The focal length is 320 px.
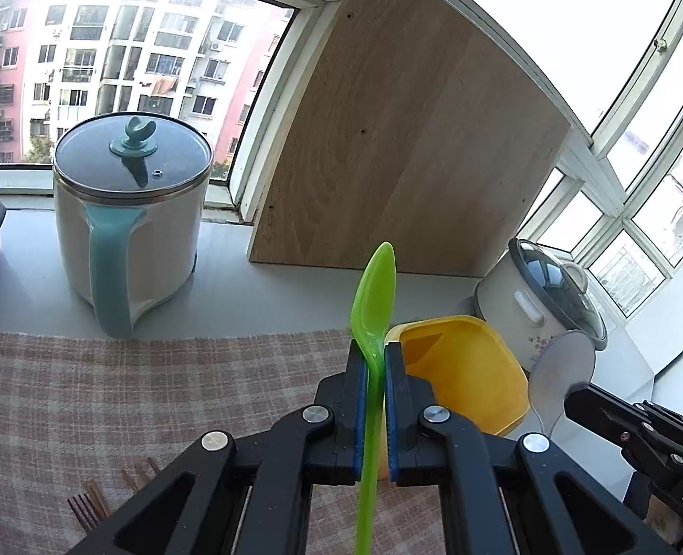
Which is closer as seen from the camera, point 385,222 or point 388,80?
point 388,80

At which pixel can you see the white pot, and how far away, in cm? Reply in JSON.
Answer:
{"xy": [131, 221], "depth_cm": 19.6}

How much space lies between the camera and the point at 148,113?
0.917 feet

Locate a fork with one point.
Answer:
(86,510)

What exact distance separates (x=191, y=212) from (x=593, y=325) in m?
0.628

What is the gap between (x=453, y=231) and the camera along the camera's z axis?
1.807ft

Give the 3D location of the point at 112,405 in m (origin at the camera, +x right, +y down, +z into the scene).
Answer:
(-0.205, 0.112, 0.216)

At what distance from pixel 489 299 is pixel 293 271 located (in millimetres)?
332

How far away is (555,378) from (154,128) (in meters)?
0.332

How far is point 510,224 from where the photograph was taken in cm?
61.3

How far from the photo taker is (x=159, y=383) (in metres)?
0.255

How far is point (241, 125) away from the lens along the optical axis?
0.415 meters

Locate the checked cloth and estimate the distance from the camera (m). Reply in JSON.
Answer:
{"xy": [110, 389], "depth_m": 0.224}

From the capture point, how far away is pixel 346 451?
0.068 metres

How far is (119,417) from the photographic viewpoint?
0.213 meters

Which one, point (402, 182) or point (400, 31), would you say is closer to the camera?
point (400, 31)

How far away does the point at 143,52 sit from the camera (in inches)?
10.93

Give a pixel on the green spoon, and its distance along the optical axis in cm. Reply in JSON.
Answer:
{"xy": [372, 300], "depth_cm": 11.0}

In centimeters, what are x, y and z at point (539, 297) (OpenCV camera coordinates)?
(29.3, 3.2, 41.5)

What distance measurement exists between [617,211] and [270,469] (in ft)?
5.503
